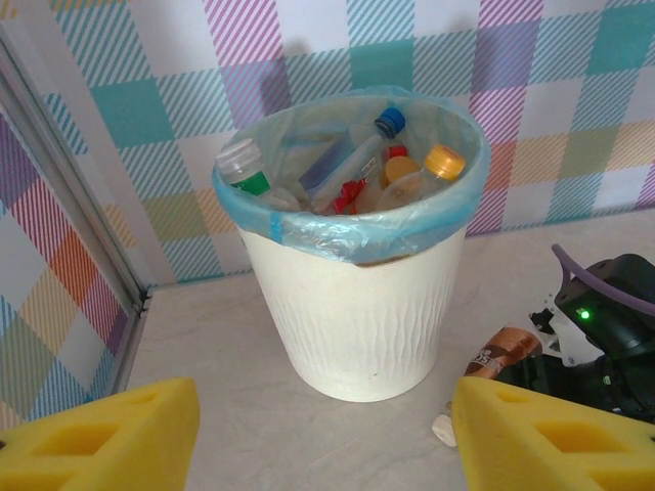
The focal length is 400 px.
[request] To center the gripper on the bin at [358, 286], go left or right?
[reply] right
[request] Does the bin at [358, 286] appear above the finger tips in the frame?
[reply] yes
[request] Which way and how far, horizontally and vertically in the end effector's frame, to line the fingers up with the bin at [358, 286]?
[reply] right: 3.2 cm / down: 11.3 cm
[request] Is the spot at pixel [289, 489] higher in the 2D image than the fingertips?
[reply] no
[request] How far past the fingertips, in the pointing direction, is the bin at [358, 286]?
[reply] 23.3 cm
